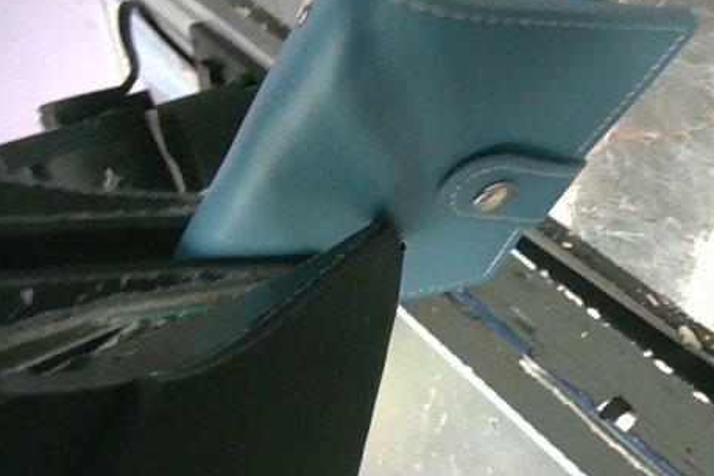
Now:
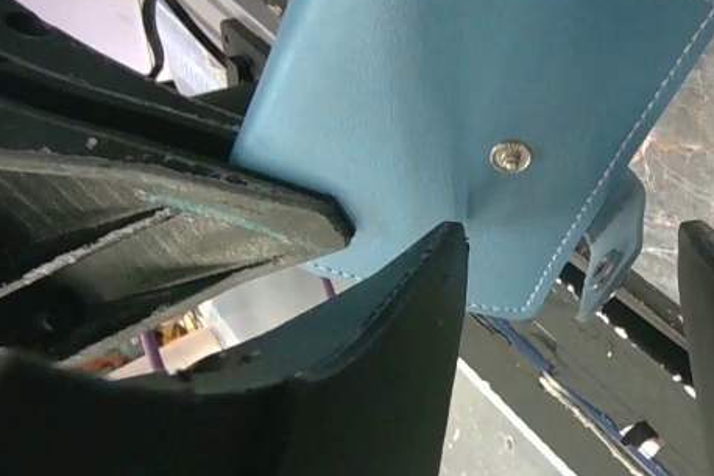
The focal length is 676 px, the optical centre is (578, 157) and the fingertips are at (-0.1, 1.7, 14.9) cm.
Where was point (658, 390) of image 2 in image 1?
[631, 366]
